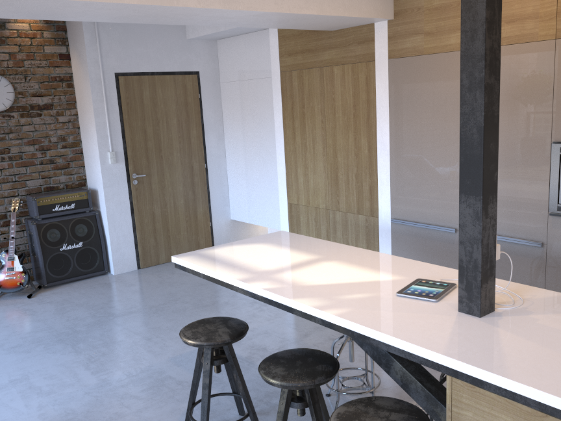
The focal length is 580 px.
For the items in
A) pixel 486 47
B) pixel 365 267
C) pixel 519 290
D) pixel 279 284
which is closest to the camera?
pixel 486 47

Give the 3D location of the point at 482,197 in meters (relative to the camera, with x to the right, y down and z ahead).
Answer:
(0.73, -0.05, 2.07)

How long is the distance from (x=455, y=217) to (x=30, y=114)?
4.45 m

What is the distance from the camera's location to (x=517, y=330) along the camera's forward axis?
2025mm

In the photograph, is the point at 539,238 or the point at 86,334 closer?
the point at 539,238

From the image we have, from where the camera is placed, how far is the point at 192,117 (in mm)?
6634

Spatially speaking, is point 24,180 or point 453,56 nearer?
point 453,56

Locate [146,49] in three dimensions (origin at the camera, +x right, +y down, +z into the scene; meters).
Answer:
(-1.43, -1.72, 6.21)

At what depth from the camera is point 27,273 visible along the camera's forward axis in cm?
568

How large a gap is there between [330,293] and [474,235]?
0.70 metres

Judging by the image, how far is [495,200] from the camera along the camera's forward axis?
2126 mm

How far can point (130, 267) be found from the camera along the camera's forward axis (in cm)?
637

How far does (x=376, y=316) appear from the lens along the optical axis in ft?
7.34

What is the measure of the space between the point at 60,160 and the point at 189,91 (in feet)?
5.26

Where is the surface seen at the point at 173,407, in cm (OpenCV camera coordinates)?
(-64, 118, 342)

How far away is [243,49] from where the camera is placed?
6.35 metres

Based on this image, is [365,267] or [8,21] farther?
[8,21]

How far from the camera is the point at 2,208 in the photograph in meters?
5.93

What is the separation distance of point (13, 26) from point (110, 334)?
11.0ft

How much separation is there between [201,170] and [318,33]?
266 centimetres

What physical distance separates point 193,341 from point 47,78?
432 cm

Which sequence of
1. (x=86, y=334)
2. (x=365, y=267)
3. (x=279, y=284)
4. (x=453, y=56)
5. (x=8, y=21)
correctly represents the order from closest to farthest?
1. (x=279, y=284)
2. (x=365, y=267)
3. (x=453, y=56)
4. (x=86, y=334)
5. (x=8, y=21)

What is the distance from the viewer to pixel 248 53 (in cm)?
629
